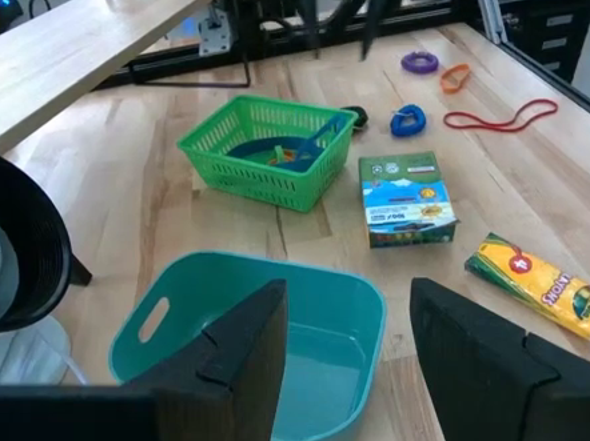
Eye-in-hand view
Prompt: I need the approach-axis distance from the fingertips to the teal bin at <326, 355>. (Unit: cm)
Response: 15.0 cm.

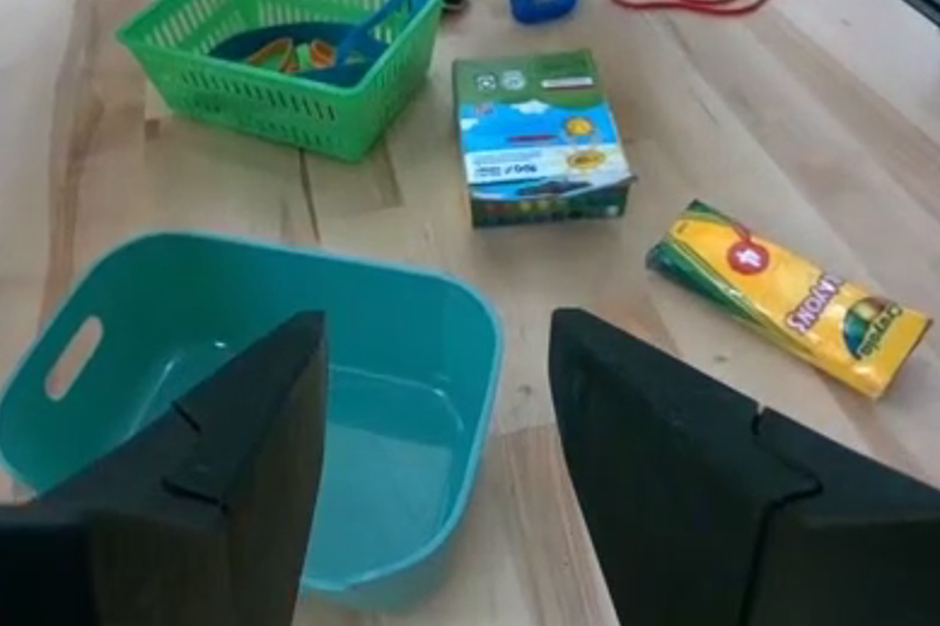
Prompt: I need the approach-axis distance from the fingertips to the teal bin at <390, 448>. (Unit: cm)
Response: 14.3 cm.

